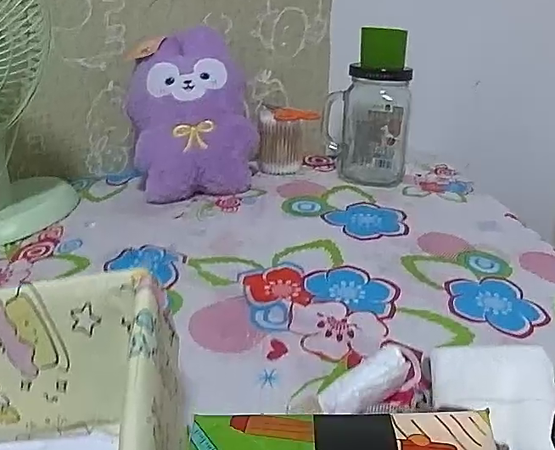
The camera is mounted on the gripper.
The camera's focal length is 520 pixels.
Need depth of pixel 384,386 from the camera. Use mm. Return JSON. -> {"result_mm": 270}
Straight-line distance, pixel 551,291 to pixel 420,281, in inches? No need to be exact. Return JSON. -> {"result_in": 5}
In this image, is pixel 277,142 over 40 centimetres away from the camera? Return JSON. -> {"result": true}
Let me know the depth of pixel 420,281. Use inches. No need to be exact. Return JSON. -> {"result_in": 16}
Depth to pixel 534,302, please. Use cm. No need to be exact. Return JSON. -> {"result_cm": 38}
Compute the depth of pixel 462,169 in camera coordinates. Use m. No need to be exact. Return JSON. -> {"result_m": 0.80}
